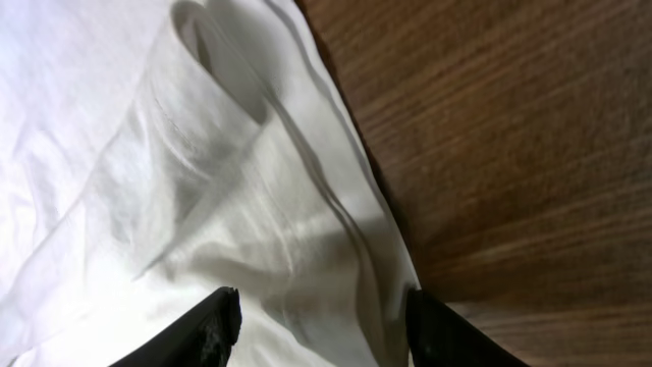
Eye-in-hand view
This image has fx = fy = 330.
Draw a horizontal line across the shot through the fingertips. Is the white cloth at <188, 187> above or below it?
Above
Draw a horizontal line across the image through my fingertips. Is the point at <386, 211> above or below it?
Above
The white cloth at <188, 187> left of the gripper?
Yes
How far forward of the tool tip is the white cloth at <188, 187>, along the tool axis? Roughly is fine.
Approximately 4 centimetres
